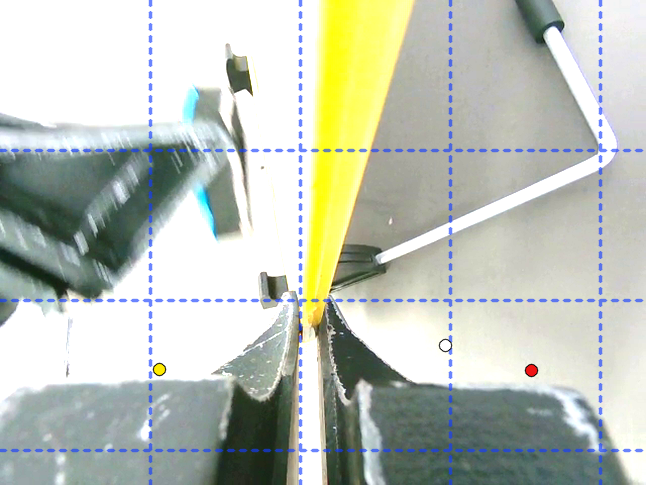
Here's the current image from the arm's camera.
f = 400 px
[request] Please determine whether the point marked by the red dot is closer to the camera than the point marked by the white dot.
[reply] Yes
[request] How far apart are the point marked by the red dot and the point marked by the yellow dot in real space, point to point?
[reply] 298 millimeters
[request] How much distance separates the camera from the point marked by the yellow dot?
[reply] 340 millimeters
